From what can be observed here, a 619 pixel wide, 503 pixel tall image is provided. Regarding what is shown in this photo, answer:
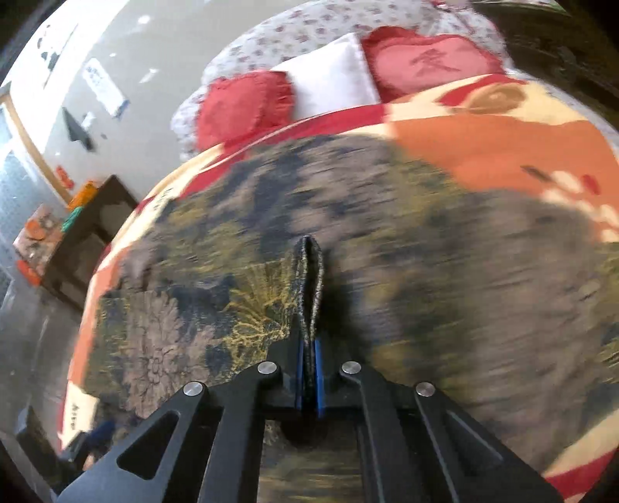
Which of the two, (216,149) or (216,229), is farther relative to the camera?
(216,149)

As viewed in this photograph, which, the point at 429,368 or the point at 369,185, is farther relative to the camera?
the point at 369,185

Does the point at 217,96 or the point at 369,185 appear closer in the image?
the point at 369,185

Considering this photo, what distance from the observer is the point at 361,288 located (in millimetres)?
114

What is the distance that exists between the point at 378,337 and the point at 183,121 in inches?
39.85

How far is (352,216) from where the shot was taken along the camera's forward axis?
132mm

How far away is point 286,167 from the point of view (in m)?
0.17

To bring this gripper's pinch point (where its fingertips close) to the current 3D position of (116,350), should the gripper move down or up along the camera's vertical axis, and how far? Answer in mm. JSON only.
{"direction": "down", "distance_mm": 56}

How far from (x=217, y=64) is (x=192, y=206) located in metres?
0.80

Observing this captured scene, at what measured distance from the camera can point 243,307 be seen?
0.14 meters

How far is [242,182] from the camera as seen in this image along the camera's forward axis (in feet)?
0.61

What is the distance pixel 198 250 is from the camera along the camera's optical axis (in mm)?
183

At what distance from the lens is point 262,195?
163mm

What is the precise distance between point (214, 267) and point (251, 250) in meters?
0.04

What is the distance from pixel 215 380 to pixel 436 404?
0.13 metres

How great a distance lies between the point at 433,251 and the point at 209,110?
30.05 inches

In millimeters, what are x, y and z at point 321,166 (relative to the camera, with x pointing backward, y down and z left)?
(-153, -63, -8)

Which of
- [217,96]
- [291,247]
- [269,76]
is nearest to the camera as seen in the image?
[291,247]

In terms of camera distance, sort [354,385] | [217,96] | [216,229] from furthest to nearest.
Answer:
[217,96], [216,229], [354,385]

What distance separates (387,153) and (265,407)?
15.4 cm

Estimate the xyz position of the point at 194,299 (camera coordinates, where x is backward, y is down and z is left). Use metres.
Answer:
(-0.169, 0.030, 0.089)

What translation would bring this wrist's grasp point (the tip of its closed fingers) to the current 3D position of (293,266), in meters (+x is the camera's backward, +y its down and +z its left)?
(-0.003, -0.033, 0.010)

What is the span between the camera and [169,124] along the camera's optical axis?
1.02 meters

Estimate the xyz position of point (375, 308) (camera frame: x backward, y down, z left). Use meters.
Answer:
(-0.108, 0.023, -0.031)

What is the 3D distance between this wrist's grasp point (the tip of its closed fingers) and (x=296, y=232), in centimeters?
5.5

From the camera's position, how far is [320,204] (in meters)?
0.14

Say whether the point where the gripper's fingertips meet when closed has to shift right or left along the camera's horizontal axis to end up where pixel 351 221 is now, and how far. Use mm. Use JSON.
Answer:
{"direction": "right", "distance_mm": 22}
